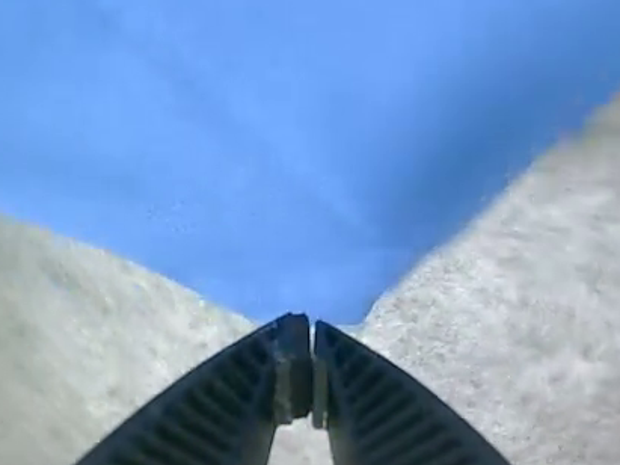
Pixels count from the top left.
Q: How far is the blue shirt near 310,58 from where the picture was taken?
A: about 15.5 cm
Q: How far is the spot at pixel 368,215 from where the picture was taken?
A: about 17.8 cm
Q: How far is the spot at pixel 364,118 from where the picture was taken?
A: about 16.1 cm
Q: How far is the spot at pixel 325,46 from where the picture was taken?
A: about 15.3 cm
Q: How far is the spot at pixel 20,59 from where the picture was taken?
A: about 16.5 cm
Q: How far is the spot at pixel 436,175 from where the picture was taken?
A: about 16.8 cm
